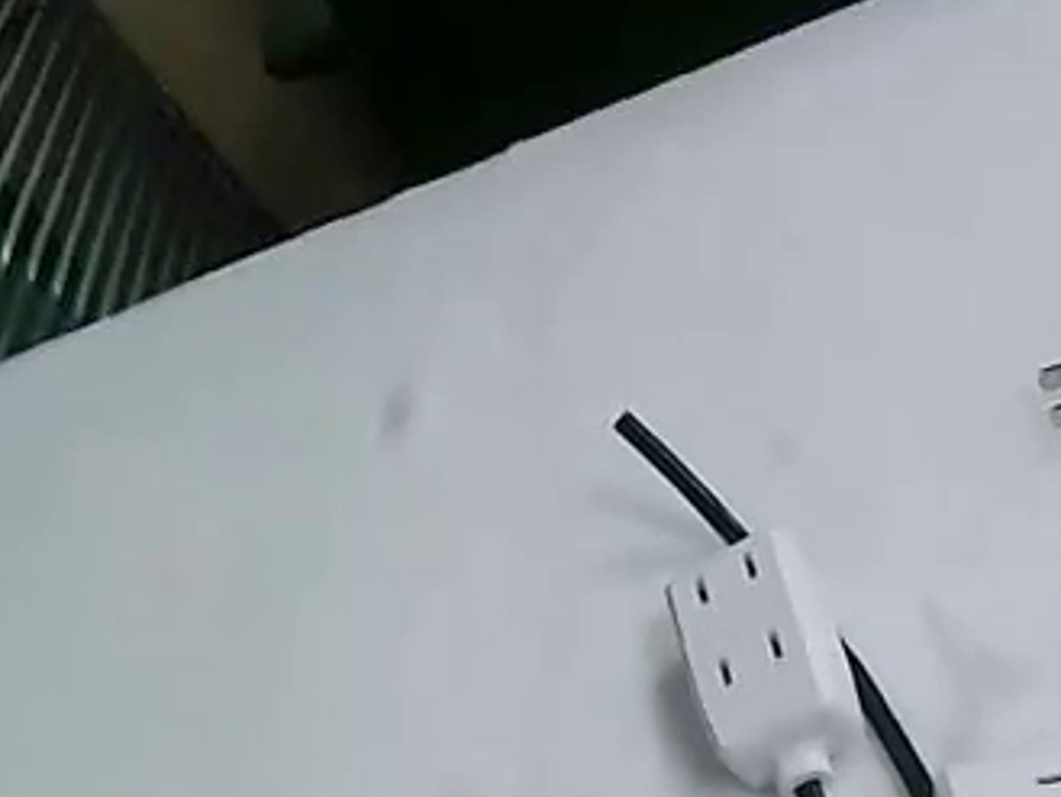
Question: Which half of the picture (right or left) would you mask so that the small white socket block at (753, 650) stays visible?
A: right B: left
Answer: B

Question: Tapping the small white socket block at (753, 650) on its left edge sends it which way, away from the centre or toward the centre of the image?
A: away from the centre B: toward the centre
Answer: A

